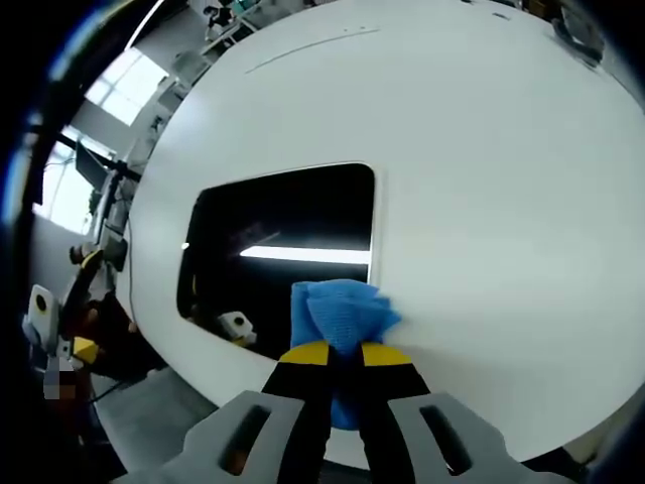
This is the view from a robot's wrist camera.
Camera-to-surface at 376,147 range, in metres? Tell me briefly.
0.161 metres from the camera.
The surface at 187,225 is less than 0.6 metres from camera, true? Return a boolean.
true
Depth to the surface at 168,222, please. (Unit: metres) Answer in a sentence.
I'd say 0.264 metres.
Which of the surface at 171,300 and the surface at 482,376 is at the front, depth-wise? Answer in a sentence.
It looks like the surface at 482,376 is nearer.
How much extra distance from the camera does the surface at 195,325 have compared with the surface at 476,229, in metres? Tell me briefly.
Estimated 0.064 metres.
